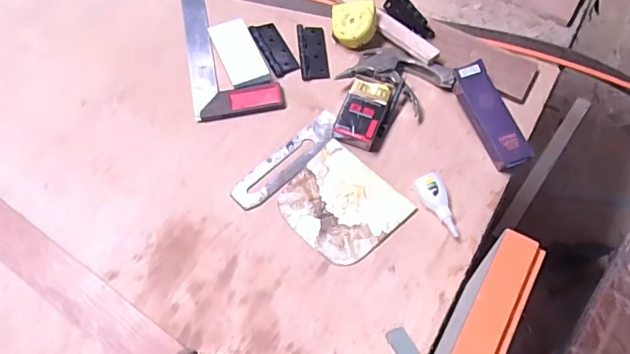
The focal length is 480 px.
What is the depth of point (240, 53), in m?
0.708
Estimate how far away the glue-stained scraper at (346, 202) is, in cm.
60.9
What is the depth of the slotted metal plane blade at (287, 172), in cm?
63.9
